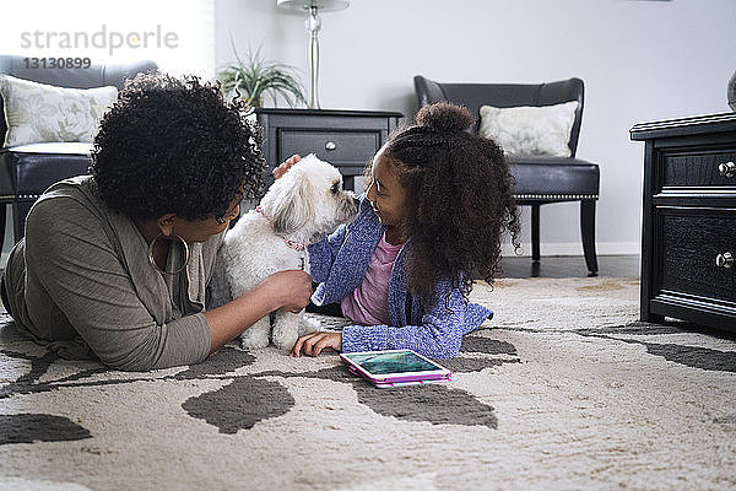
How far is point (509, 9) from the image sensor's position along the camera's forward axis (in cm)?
462

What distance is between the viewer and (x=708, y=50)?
491cm

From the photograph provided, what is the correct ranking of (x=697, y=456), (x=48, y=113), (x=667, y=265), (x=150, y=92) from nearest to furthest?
(x=697, y=456) < (x=150, y=92) < (x=667, y=265) < (x=48, y=113)

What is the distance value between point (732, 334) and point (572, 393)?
0.87m

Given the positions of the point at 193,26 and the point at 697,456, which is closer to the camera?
the point at 697,456

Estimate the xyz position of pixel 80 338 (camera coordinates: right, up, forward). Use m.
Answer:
(-0.65, -0.21, 1.79)

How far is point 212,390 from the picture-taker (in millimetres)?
1445

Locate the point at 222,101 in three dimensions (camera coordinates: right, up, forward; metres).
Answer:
(-0.28, 0.28, 1.54)

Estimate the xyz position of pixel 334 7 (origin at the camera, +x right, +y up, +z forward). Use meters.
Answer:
(-0.17, 1.20, 3.98)

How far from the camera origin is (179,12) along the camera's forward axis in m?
4.17

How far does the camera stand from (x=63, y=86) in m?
3.75

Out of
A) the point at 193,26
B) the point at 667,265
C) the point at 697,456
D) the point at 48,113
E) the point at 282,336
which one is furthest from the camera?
the point at 193,26

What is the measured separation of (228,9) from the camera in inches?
167

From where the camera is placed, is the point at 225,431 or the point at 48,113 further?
the point at 48,113

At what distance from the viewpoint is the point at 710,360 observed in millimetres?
1751

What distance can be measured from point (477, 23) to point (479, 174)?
309cm

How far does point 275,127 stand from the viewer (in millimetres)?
3514

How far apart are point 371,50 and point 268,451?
11.8 ft

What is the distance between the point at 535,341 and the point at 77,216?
44.1 inches

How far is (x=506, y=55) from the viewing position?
15.2ft

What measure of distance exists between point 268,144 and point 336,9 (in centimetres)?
93

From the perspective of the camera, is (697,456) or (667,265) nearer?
(697,456)

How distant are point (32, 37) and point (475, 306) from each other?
9.84ft
